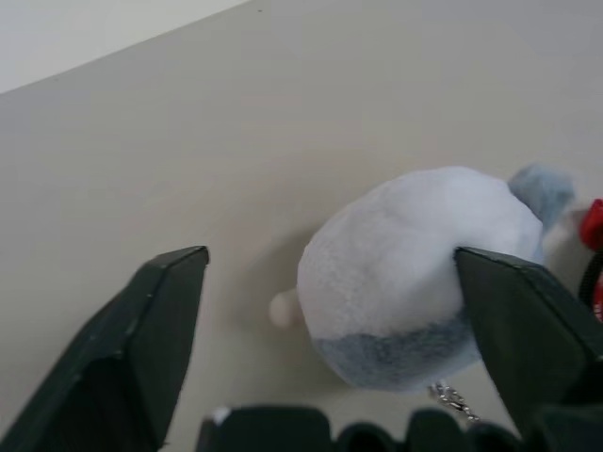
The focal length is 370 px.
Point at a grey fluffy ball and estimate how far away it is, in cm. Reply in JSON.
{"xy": [415, 274], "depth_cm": 9.6}
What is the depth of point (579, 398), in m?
0.06
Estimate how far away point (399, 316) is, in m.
0.10
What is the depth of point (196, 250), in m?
0.10
